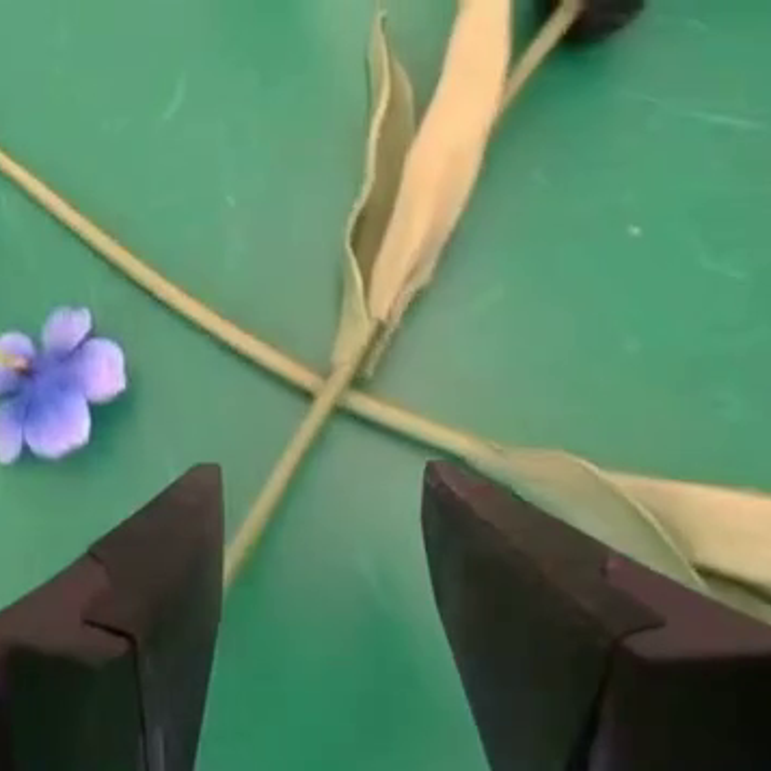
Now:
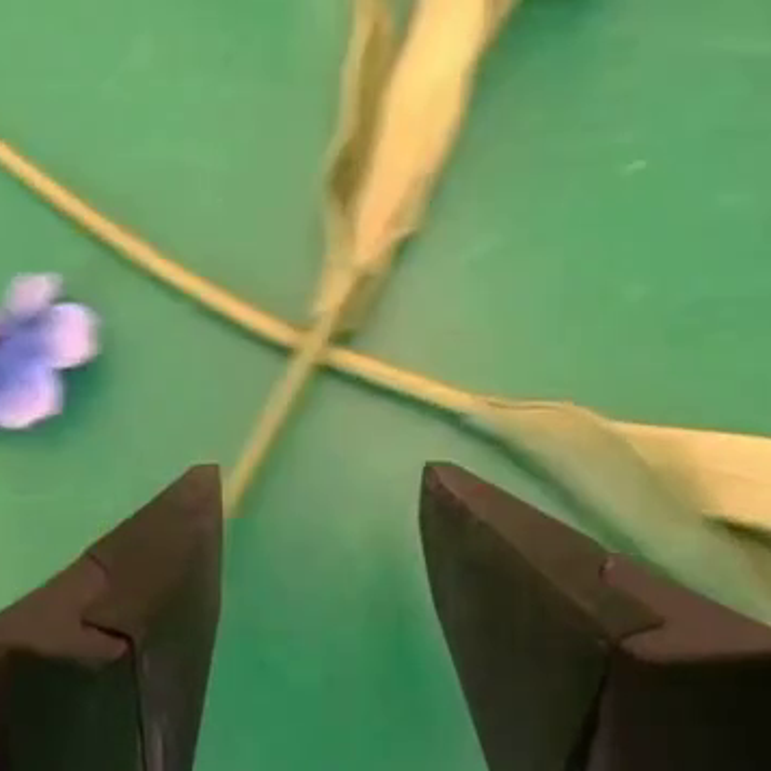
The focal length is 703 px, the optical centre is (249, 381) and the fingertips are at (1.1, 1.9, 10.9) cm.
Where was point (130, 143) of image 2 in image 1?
[165, 189]
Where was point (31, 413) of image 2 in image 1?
[61, 442]
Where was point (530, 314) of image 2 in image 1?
[534, 366]
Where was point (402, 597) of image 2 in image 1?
[407, 616]
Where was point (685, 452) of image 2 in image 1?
[679, 504]
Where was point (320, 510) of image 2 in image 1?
[332, 543]
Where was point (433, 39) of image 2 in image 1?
[452, 106]
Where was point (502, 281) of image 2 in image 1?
[508, 334]
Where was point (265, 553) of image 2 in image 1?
[276, 578]
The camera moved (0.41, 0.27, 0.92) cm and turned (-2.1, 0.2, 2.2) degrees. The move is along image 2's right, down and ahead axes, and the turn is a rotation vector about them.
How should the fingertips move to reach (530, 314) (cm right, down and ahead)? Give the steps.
Same point in image 1: (534, 366)
Lens distortion: small, but there's too little parallax to triangulate reliably
Depth by eye ~ 14.6 cm
Right of the camera = (x - centre x) * depth / focal length = (530 - 249) * 14.6 / 703 = 5.8 cm
Down from the camera = (y - centre y) * depth / focal length = (314 - 381) * 14.6 / 703 = -1.4 cm
Offset = (right, down, depth) - fingertips = (5.8, -1.4, 14.6) - (1.1, 1.9, 10.9) = (4.7, -3.3, 3.7) cm
Is that point where the fingertips would close? no
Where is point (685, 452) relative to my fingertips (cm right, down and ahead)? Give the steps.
Same point in image 1: (679, 504)
Lens distortion: small
Corrected for the turn = (679, 504) rotated by (2.1, -0.2, -2.2) degrees = (677, 461)
Parallax in y = 461 - 452 = 9 px, too small to triangulate
Depth by eye ~ 12.6 cm
Right of the camera = (x - centre x) * depth / focal length = (685 - 249) * 12.6 / 703 = 7.8 cm
Down from the camera = (y - centre y) * depth / focal length = (452 - 381) * 12.6 / 703 = 1.3 cm
Offset = (right, down, depth) - fingertips = (7.8, 1.3, 12.6) - (1.1, 1.9, 10.9) = (6.7, -0.6, 1.7) cm
Is that point where the fingertips would close? no
